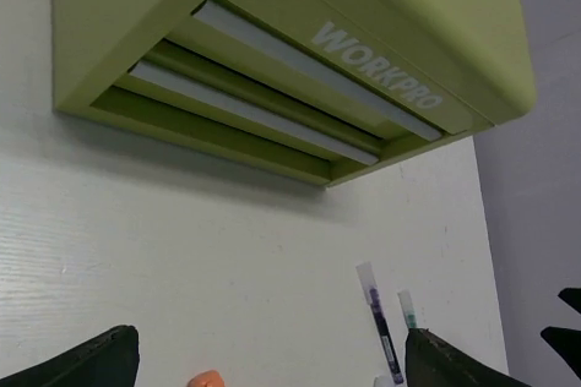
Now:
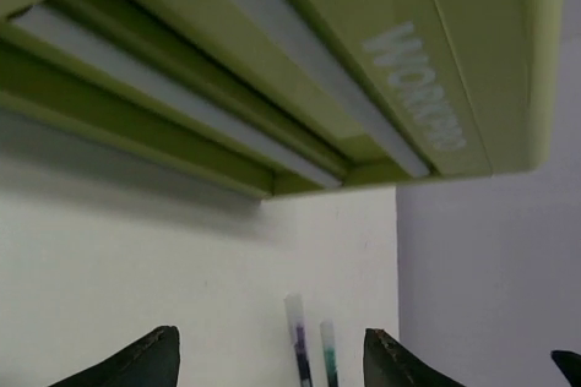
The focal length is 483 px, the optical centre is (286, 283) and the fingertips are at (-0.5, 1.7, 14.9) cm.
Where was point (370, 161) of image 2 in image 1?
[397, 137]
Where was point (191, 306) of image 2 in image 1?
[274, 274]
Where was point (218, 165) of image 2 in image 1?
[281, 160]
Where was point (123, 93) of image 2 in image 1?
[205, 114]
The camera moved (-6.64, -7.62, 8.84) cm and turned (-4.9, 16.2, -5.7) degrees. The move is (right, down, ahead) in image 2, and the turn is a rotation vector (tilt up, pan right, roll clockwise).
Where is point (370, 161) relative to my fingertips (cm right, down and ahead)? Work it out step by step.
Same point in image 1: (397, 137)
Lens distortion: small
With the camera's turn undone = (397, 137) rotated by (4.9, -16.2, 5.7) degrees = (276, 100)
Parallax in x = 276 - 370 = -94 px
Pixels from centre = 276 - 286 = -10 px
Depth = (focal length * move right - pixels from centre * move ahead) / parallax = (483 * (-6.64) - (-10) * 8.84) / (-94) = (-3207.12 - (-88.4)) / (-94) = -3118.72 / (-94) = 33.2 cm
Right of the camera = (x - centre x) * depth / focal length = (370 - 286) * 33.2 / 483 = 5.8 cm
Down from the camera = (y - centre y) * depth / focal length = (161 - 283) * 33.2 / 483 = -8.4 cm
Offset = (right, down, depth) - fingertips = (5.8, -8.4, 33.2) - (-0.5, 1.7, 14.9) = (6.3, -10.1, 18.3) cm
Between the fingers? no
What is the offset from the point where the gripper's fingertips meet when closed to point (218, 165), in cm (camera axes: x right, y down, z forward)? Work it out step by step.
Same point in image 1: (281, 160)
Lens distortion: small
With the camera's turn undone = (281, 160) rotated by (4.9, -16.2, 5.7) degrees = (154, 102)
Parallax in x = 154 - 218 = -64 px
Pixels from centre = 154 - 286 = -132 px
Depth = (focal length * move right - pixels from centre * move ahead) / parallax = (483 * (-6.64) - (-132) * 8.84) / (-64) = (-3207.12 - (-1166.88)) / (-64) = -2040.24 / (-64) = 31.9 cm
Right of the camera = (x - centre x) * depth / focal length = (218 - 286) * 31.9 / 483 = -4.5 cm
Down from the camera = (y - centre y) * depth / focal length = (165 - 283) * 31.9 / 483 = -7.8 cm
Offset = (right, down, depth) - fingertips = (-4.5, -7.8, 31.9) - (-0.5, 1.7, 14.9) = (-4.0, -9.5, 17.0) cm
Between the fingers? no
